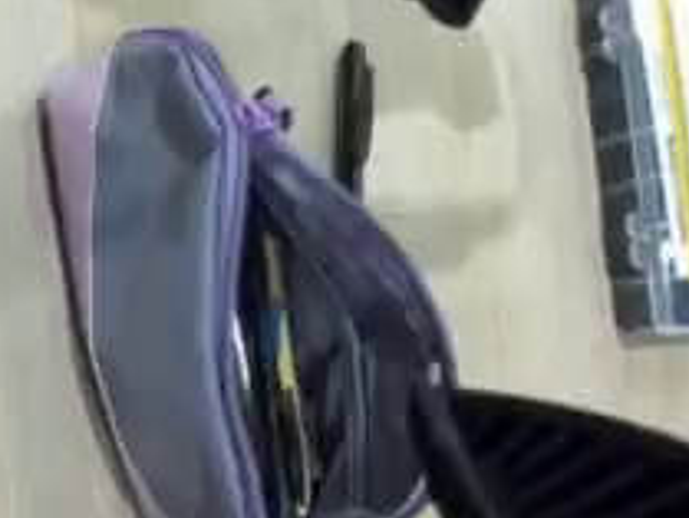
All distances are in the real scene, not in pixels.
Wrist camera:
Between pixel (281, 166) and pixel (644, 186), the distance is 0.240 m.
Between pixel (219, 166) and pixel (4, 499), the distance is 0.155 m.
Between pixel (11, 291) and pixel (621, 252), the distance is 0.309 m.
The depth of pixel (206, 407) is 0.425 m.
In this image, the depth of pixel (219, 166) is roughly 0.418 m.
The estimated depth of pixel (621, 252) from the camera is 0.624 m.
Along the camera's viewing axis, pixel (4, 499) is 0.448 m out.
